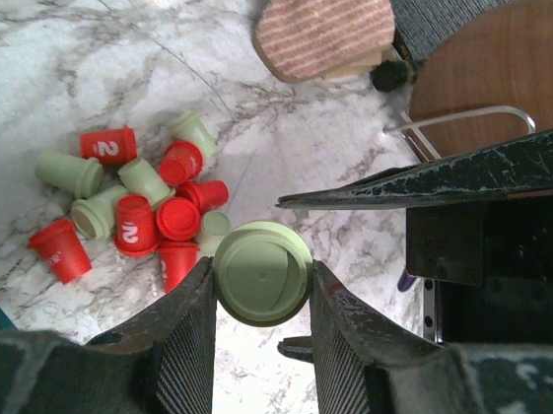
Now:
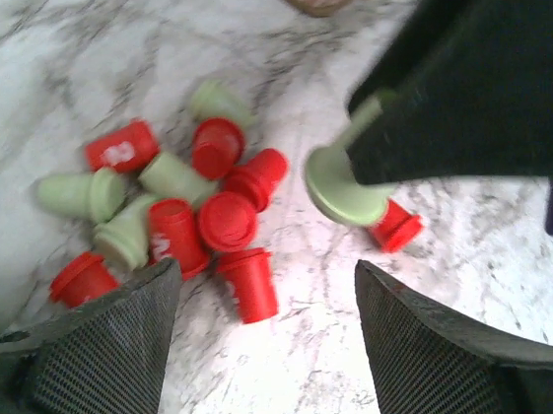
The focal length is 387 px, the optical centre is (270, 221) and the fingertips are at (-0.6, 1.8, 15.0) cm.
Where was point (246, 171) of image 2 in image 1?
[199, 190]
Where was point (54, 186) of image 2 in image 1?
[51, 161]
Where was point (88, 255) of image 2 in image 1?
[66, 221]
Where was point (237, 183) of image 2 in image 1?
[190, 196]
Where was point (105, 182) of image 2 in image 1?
[93, 171]
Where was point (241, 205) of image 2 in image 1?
[190, 212]
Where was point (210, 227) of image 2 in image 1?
[164, 222]
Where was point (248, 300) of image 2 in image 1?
[176, 281]
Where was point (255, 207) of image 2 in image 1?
[199, 216]
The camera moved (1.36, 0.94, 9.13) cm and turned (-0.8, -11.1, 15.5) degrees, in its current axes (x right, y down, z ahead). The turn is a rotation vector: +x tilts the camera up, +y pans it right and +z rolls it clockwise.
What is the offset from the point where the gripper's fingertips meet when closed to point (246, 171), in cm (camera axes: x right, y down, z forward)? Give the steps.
Match in image 1: (199, 190)
Lens distortion: small
Corrected for the turn = (199, 190) rotated by (0.8, 11.1, -15.5) degrees = (268, 195)
Shift in y = 195 - 171 = 24 px
Pixels from centre = 195 - 221 = -26 px
Depth = (focal length * move down - pixels from centre * move ahead) / shift = (387 * 0.94 - (-26) * 9.13) / 24 = (363.78 - (-237.38)) / 24 = 601.16 / 24 = 25.0 cm
Right of the camera = (x - centre x) * depth / focal length = (246 - 270) * 25.0 / 387 = -1.6 cm
Down from the camera = (y - centre y) * depth / focal length = (171 - 221) * 25.0 / 387 = -3.2 cm
From the fingertips = (right, down, depth) - fingertips = (-1.6, -3.2, 25.0) - (-0.6, 1.8, 15.0) = (-1.0, -5.0, 10.0) cm
Is that point where the fingertips would close? no
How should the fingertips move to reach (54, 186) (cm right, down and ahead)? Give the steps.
Match in image 1: (51, 161)
Lens distortion: small
Corrected for the turn = (51, 161) rotated by (0.8, 11.1, -15.5) degrees = (133, 207)
Shift in x = 133 - 54 = 79 px
Pixels from centre = 133 - 270 = -137 px
Depth = (focal length * move right - pixels from centre * move ahead) / shift = (387 * 1.36 - (-137) * 9.13) / 79 = (526.32 - (-1250.81)) / 79 = 1777.13 / 79 = 22.5 cm
Right of the camera = (x - centre x) * depth / focal length = (54 - 270) * 22.5 / 387 = -12.6 cm
Down from the camera = (y - centre y) * depth / focal length = (186 - 221) * 22.5 / 387 = -2.0 cm
From the fingertips = (right, down, depth) - fingertips = (-12.6, -2.0, 22.5) - (-0.6, 1.8, 15.0) = (-12.0, -3.8, 7.5) cm
Is that point where the fingertips would close? no
